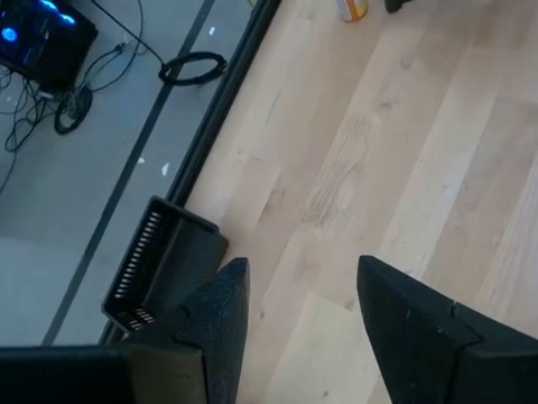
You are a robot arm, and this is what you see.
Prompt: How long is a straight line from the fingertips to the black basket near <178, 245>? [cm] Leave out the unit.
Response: 38.0

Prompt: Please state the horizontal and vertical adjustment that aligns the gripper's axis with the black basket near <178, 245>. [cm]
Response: left: 12.6, then down: 15.2

